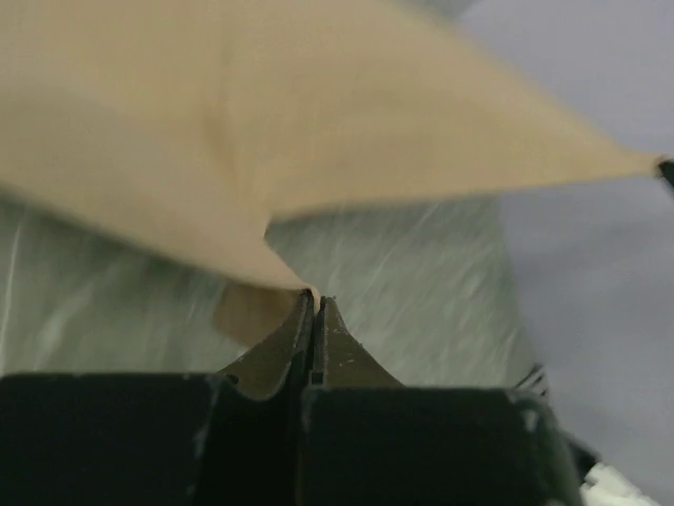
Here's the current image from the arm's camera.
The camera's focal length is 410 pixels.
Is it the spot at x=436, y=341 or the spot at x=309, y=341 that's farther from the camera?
That's the spot at x=436, y=341.
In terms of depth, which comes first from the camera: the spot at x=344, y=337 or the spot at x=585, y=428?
It looks like the spot at x=344, y=337 is nearer.
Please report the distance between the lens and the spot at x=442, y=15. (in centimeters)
Close to 75.0 cm.
